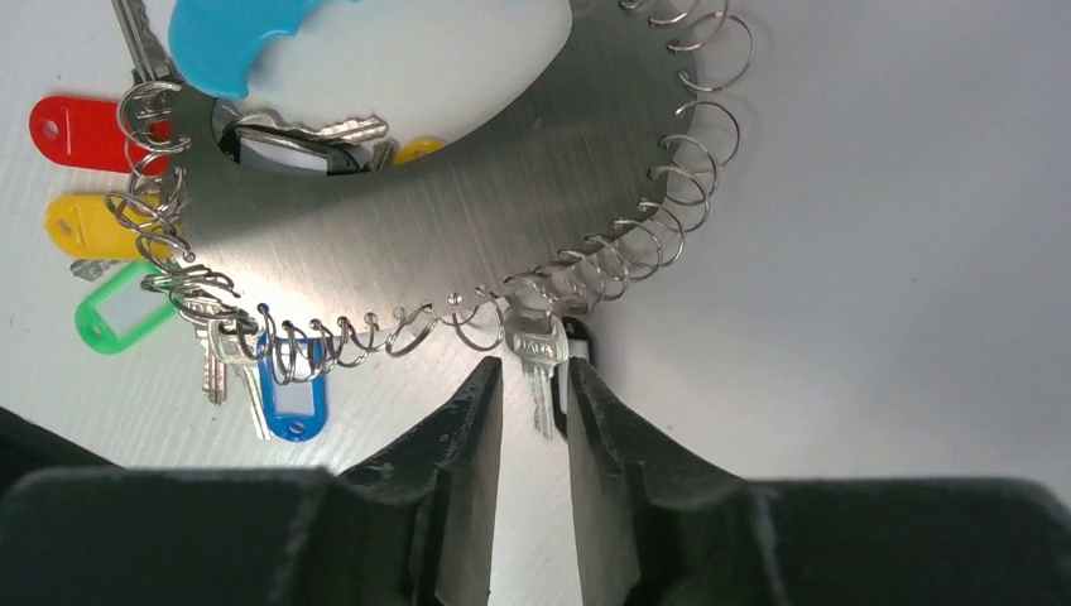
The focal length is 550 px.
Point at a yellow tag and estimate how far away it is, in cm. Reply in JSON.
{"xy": [418, 148], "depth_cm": 17.1}
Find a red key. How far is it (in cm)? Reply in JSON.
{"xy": [76, 133], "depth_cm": 17.3}
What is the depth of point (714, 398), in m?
0.19
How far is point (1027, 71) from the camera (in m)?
0.15
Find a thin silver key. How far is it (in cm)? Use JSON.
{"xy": [537, 337], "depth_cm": 18.7}
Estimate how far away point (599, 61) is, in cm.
15.9
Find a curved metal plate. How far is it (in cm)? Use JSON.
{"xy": [332, 246], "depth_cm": 18.3}
